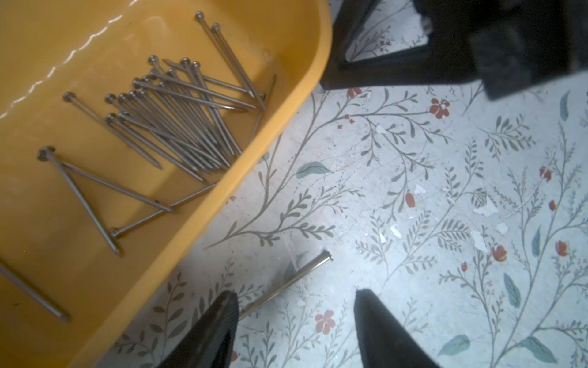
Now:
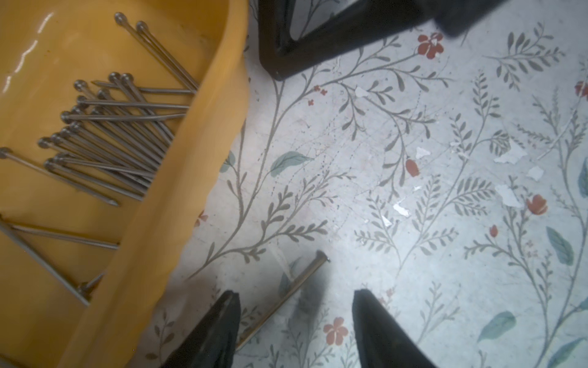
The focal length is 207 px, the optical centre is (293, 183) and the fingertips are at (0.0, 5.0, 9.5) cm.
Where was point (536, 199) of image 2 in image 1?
[499, 249]
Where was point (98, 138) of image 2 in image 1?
[157, 106]
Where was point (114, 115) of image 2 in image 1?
[176, 92]
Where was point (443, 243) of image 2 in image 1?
[424, 267]
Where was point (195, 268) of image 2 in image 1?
[215, 239]
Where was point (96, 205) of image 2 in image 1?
[140, 162]
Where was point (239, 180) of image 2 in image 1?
[269, 174]
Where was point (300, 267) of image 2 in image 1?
[306, 259]
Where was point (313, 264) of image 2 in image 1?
[317, 259]
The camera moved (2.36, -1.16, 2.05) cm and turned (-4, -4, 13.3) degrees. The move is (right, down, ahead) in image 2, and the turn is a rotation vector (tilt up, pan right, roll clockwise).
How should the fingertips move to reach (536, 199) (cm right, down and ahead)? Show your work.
In image 1: (499, 249)
Lens distortion: small, but non-square pixels can throw off triangulation
Depth by eye ≈ 12.7 cm
Right of the camera = (x - centre x) × depth / focal length = (536 - 293) × 12.7 / 207 = 14.9 cm
Down from the camera = (y - centre y) × depth / focal length = (199 - 183) × 12.7 / 207 = 1.0 cm
From the fingertips = (right, down, depth) - fingertips = (14.9, 1.0, 12.7) - (0.0, 5.0, 9.5) = (14.9, -4.0, 3.2) cm
If I closed now, would that point be between the fingertips? no
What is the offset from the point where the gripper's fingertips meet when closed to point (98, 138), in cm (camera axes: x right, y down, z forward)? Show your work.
In image 1: (157, 106)
Lens distortion: small
Without the rotation = (157, 106) rotated by (4, 4, -13.3) degrees = (159, 125)
Shift in x = 159 - 98 = 61 px
Pixels from centre = 159 - 293 = -134 px
Depth = (focal length × move right - pixels from centre × move ahead) / shift = (207 × 2.36 - (-134) × 2.05) / 61 = (488.52 - (-274.7)) / 61 = 763.22 / 61 = 12.5 cm
Right of the camera ≈ -11.9 cm
Down from the camera ≈ -2.6 cm
From the fingertips = (right, down, depth) - fingertips = (-11.9, -2.6, 12.5) - (0.0, 5.0, 9.5) = (-11.9, -7.6, 3.0) cm
If I closed now, would that point be between the fingertips? no
